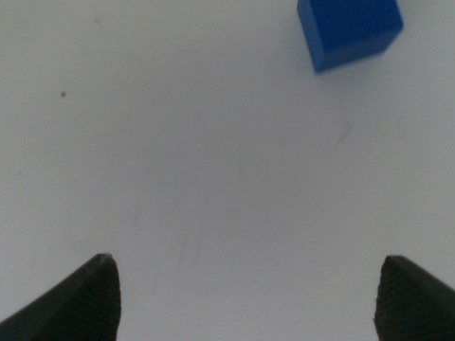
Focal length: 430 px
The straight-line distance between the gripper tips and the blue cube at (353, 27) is 19.9 centimeters.
